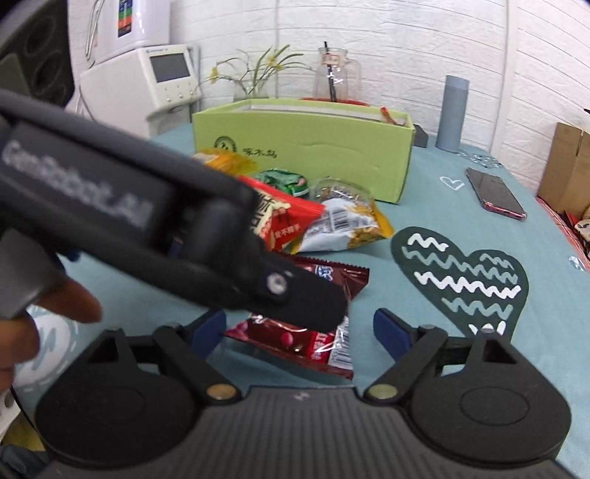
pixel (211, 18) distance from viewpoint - 64.7 cm
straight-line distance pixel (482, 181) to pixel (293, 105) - 34.8 cm
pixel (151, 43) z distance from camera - 58.4 cm
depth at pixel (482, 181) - 38.7 cm
